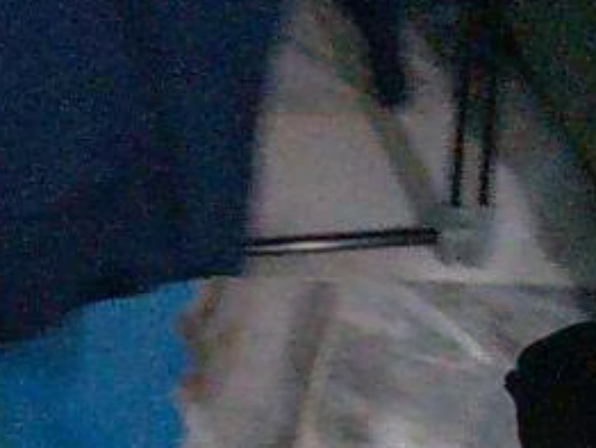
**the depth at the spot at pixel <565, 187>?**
Close to 43.9 in.

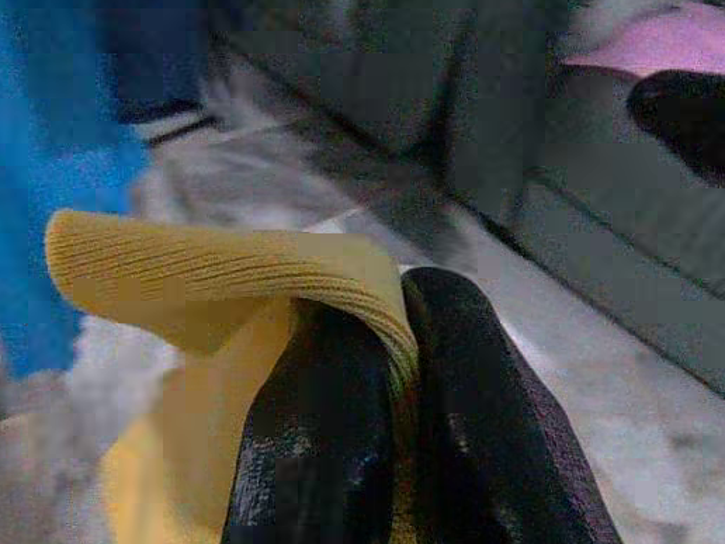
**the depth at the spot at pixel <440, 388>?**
Close to 2.5 in.

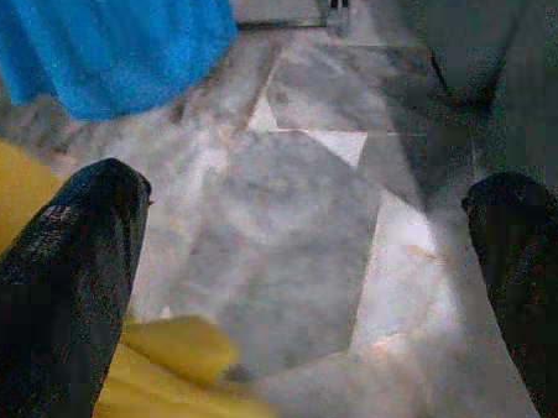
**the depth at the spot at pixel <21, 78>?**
Close to 26.1 in.

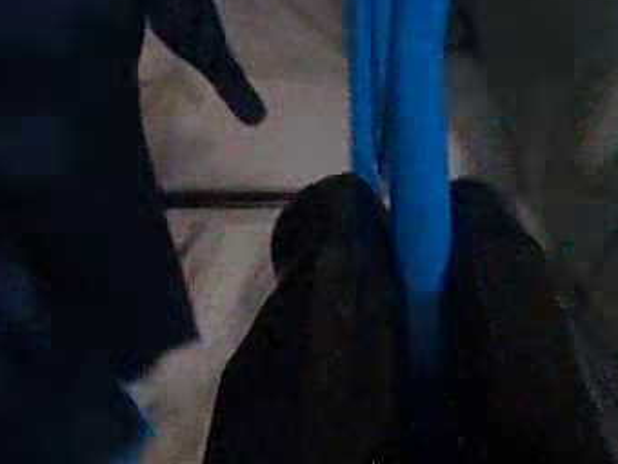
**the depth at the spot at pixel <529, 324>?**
Close to 2.6 in.

